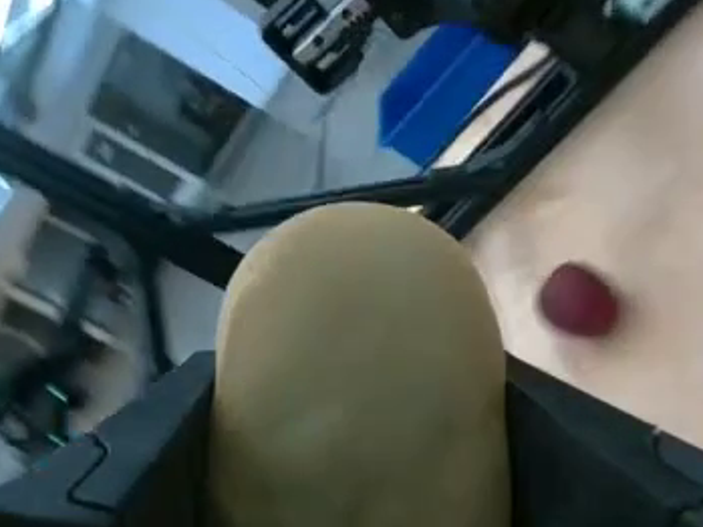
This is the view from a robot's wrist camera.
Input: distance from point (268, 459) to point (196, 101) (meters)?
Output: 5.37 m
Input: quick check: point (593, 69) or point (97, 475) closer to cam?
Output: point (97, 475)
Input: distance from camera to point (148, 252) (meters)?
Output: 0.63 m
